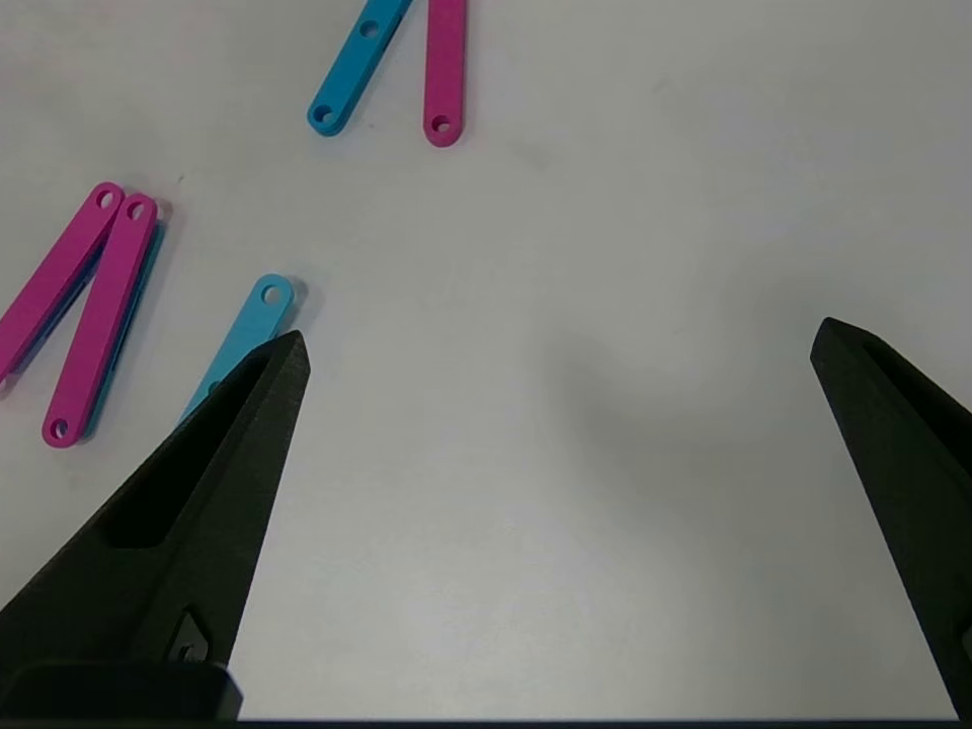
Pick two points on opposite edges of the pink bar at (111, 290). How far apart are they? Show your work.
True size ≈ 12.7 cm
Opposite edges: (58, 446), (144, 196)
Apparent size = √((144 − 58)² + (446 − 196)²) = 264 px
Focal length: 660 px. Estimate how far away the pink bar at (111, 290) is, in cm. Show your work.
Depth = focal length × true size ÷ apparent size = 660 × 12.7 ÷ 264 = 31.8 cm
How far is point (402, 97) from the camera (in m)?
0.327
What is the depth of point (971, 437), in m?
0.092
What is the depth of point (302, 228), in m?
0.321
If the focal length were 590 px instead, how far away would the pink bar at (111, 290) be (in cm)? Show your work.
Depth = focal length × true size ÷ apparent size = 590 × 12.7 ÷ 264 = 28.4 cm
